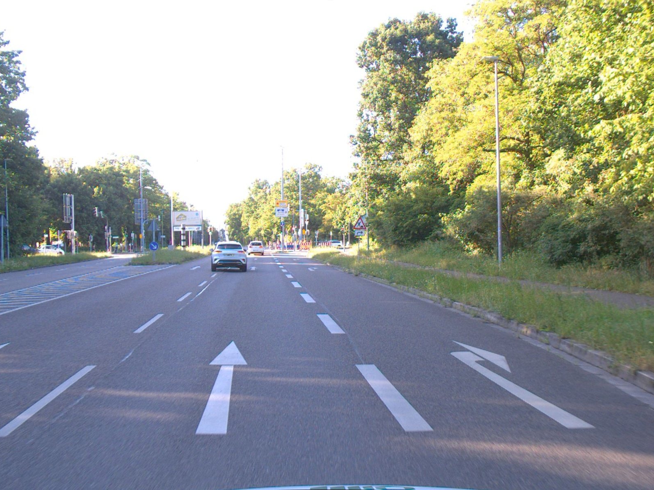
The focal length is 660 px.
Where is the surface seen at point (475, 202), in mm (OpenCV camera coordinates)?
(6581, -1787, 29285)

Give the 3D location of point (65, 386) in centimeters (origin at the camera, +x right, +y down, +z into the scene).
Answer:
(-282, 145, 714)

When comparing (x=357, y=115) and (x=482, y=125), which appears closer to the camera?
(x=482, y=125)

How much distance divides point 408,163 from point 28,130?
40129mm

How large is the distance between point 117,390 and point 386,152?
5420 cm

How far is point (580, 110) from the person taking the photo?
61.9 ft

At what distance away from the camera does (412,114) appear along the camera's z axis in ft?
188

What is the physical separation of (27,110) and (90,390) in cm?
5990

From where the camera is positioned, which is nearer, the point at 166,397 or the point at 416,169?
the point at 166,397

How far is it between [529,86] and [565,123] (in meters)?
1.79

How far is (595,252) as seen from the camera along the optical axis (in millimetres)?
21500

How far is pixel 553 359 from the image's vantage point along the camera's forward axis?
29.4 feet

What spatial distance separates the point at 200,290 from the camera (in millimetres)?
21445

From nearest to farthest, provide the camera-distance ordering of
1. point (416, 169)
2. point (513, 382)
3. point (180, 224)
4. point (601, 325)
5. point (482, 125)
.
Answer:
point (513, 382) < point (601, 325) < point (482, 125) < point (416, 169) < point (180, 224)

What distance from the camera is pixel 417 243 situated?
50282mm

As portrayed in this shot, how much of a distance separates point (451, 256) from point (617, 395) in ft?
96.3

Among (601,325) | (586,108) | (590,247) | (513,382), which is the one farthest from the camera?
(590,247)

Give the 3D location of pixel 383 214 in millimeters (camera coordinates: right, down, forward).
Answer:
(4356, -2202, 50884)

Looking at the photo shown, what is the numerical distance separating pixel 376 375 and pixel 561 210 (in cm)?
1891

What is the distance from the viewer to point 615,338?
29.1 ft

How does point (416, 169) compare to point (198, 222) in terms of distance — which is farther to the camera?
point (198, 222)

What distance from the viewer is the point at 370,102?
58331mm

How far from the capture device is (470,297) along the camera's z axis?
619 inches
